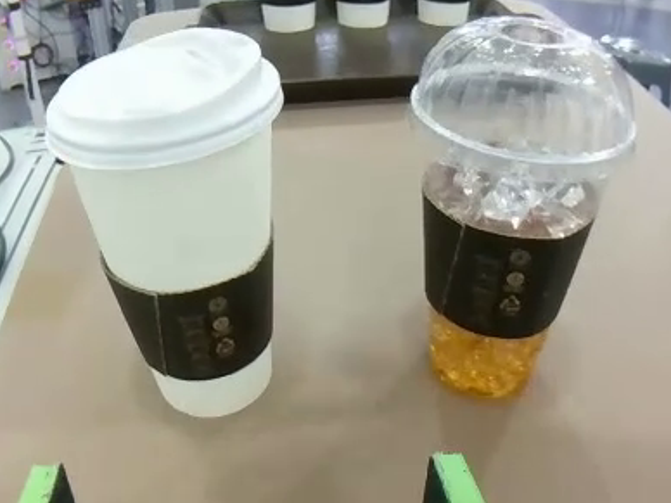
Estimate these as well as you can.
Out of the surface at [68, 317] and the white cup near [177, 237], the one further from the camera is the surface at [68, 317].
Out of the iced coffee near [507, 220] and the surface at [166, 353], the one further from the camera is the surface at [166, 353].
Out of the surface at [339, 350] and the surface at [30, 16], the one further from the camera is the surface at [30, 16].
